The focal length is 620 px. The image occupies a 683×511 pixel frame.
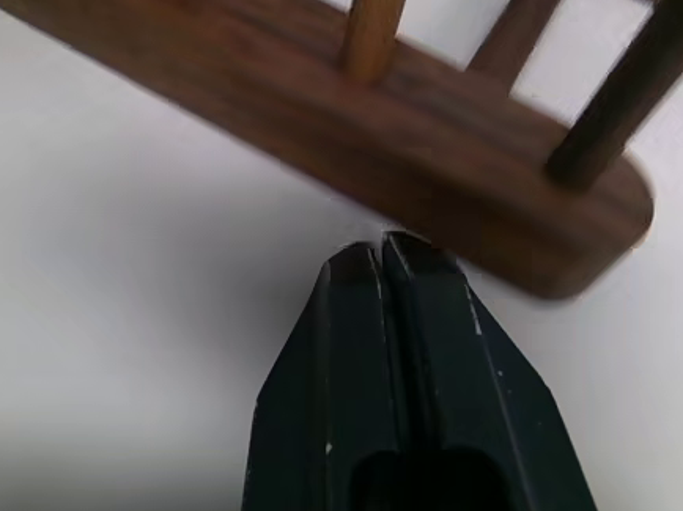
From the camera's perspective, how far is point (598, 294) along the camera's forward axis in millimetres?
112

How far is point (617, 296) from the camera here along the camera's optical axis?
0.112 metres

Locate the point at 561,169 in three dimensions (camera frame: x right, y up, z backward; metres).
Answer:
(0.035, 0.014, -0.098)

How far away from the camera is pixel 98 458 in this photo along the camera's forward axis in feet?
0.290

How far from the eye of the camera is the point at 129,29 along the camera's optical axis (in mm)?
111

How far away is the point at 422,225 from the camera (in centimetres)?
10.9

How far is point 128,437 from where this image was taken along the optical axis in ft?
0.296

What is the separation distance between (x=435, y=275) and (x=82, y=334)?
5.6 centimetres

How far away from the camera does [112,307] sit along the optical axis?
0.323 ft

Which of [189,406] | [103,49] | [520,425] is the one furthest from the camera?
[103,49]

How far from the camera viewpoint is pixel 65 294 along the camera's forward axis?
3.87 inches

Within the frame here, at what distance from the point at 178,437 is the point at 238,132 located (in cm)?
5.5

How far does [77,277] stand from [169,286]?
15mm

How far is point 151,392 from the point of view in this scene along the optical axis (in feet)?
0.308

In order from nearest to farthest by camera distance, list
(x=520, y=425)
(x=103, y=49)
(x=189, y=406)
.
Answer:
(x=520, y=425) < (x=189, y=406) < (x=103, y=49)

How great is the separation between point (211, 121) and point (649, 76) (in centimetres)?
7.4

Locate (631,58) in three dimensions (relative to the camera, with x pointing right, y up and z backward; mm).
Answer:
(39, 26, -82)

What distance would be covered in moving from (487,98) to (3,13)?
99mm

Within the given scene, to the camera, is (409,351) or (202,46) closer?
(409,351)

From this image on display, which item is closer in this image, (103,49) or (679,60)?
(679,60)

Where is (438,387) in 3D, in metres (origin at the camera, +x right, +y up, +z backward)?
(0.009, -0.013, -0.062)
